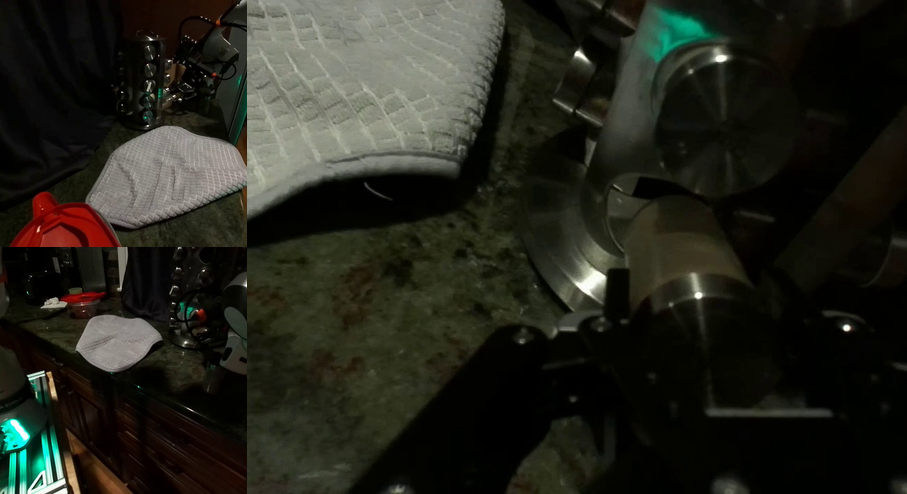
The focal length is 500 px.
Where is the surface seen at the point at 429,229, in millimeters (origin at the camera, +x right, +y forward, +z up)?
(-76, 265, 9)

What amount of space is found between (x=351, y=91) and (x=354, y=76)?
18 millimetres

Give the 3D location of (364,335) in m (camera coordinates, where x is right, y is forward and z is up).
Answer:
(-0.088, 0.214, -0.037)

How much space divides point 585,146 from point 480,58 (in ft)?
0.325

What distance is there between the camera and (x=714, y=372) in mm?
127

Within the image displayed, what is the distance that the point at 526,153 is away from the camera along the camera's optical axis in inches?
13.23

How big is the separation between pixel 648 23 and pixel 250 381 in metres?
0.194

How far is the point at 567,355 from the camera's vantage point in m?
0.115

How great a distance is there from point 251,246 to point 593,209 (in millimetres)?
153

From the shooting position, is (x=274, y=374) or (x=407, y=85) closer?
(x=274, y=374)

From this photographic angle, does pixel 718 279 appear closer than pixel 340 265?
Yes

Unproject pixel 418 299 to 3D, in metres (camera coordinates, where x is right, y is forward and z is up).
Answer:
(-0.072, 0.233, -0.024)

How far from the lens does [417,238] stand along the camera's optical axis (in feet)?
0.849

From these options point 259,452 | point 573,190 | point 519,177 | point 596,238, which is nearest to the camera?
point 259,452

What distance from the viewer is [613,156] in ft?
0.707

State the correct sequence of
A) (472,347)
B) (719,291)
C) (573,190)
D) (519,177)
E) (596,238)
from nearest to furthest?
(719,291) → (472,347) → (596,238) → (573,190) → (519,177)

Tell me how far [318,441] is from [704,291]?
0.145 metres

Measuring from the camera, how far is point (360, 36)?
36.8 centimetres

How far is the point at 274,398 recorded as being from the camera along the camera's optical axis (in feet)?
0.615

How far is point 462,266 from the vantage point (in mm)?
254

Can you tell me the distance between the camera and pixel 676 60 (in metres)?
0.158

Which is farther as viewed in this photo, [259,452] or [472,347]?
[472,347]

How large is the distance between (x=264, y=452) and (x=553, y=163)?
19.3cm
